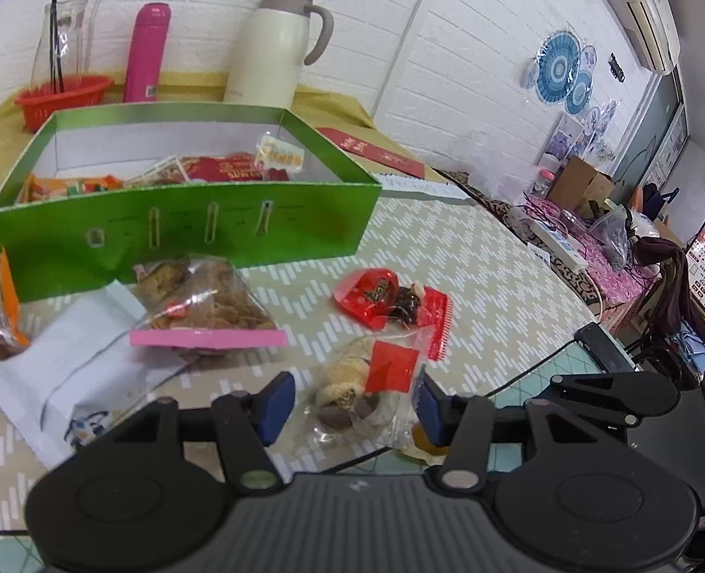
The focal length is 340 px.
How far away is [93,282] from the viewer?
0.175 metres

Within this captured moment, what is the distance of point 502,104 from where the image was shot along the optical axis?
94.0 centimetres

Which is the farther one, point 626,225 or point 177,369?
point 626,225

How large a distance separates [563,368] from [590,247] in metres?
0.997

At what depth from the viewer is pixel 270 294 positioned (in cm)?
23.2

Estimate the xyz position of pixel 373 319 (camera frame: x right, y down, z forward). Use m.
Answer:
(0.015, 0.023, 0.239)

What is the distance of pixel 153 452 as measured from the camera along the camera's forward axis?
60 millimetres

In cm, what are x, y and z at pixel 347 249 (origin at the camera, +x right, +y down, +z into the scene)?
(-0.4, -3.1, 29.2)

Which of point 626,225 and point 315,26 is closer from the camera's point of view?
point 315,26

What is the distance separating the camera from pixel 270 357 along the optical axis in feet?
0.637

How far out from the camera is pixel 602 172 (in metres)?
1.591

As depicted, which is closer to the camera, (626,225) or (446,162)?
(446,162)

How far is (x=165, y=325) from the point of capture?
0.139 meters

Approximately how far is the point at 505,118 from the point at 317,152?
3.184 feet

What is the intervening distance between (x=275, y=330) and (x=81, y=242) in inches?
5.13

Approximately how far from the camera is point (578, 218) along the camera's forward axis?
3.741 feet

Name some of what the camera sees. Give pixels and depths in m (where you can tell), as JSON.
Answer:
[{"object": "red label", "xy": [393, 366], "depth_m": 0.147}, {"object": "white packet", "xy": [69, 368]}, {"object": "red snack pack", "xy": [397, 303], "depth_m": 0.248}, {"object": "green box", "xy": [185, 229], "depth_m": 0.192}]

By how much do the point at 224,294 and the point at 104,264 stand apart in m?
0.092
